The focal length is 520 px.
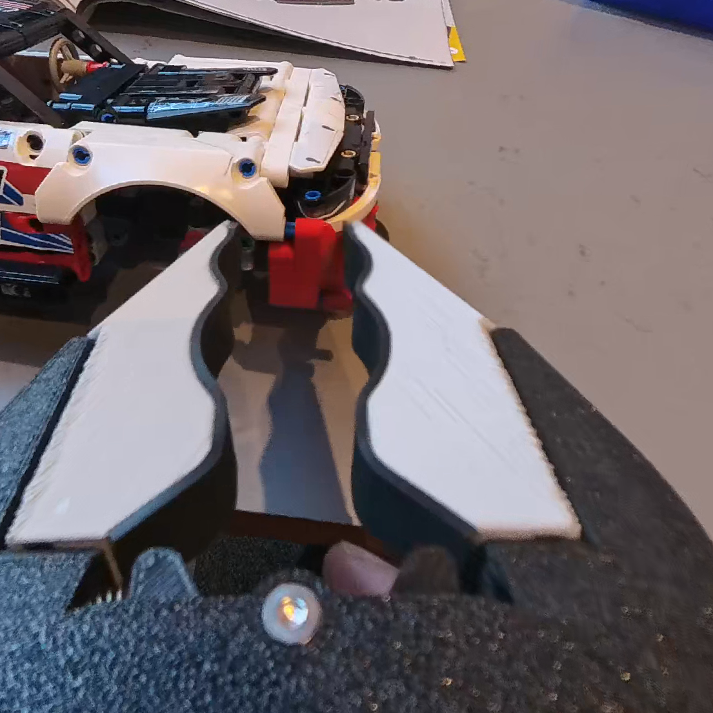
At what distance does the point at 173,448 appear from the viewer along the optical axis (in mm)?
73

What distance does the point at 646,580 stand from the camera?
67 millimetres

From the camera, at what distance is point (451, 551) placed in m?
0.070

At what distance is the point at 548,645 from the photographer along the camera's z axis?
5.7 centimetres

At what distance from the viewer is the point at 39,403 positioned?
3.02 inches

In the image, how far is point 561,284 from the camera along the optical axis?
24.4cm

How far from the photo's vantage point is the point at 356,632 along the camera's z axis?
55 mm

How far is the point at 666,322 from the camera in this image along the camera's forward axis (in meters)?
0.240

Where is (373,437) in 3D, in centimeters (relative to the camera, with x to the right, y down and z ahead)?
(0.2, 1.1, 7.9)

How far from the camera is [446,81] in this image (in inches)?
12.66

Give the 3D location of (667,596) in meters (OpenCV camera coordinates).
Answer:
(0.033, 0.025, 0.066)

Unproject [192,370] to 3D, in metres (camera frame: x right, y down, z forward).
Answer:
(-0.028, 0.002, 0.085)
